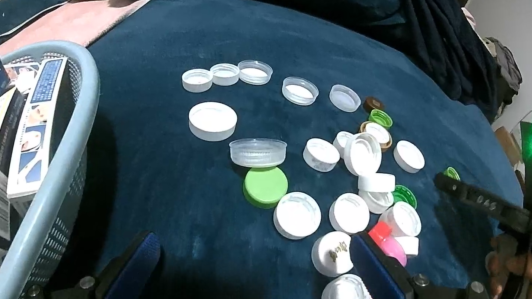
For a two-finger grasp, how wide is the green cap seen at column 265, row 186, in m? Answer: 0.030 metres
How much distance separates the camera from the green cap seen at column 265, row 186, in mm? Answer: 152 millimetres
